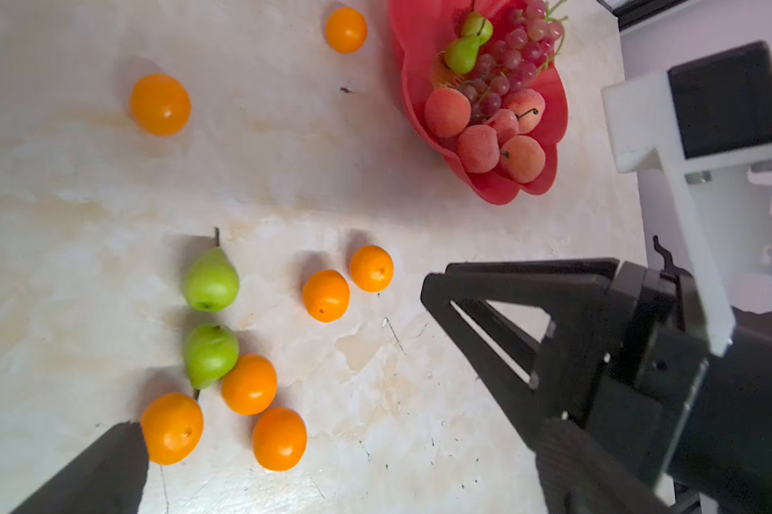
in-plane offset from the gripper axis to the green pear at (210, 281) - Left by 69 millimetres, then down by 49 millimetres
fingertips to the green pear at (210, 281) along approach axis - 131 millimetres
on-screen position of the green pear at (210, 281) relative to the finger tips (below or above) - Above
